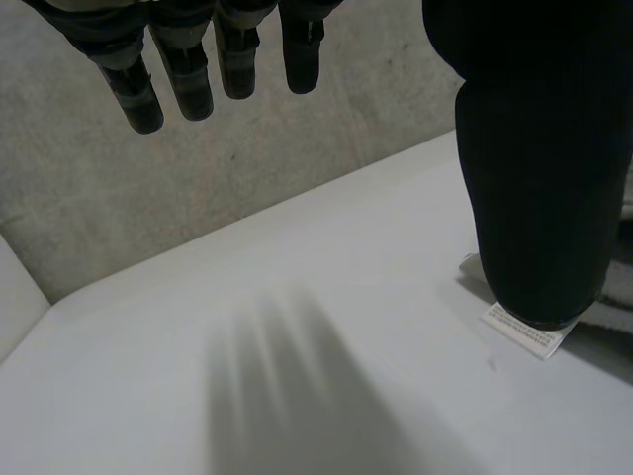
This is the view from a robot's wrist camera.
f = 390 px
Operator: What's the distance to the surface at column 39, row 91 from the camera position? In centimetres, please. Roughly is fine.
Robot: Looks like 54 cm.
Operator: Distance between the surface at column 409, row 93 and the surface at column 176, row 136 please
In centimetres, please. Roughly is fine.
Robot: Just about 40 cm.
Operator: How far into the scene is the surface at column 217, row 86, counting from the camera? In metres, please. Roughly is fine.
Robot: Roughly 0.60 m from the viewpoint.
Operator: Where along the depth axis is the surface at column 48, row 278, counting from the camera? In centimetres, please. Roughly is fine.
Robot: Estimated at 61 cm.
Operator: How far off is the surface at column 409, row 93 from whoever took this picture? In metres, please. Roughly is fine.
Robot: Its depth is about 0.69 m.
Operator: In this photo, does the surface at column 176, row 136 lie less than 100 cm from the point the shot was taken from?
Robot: Yes
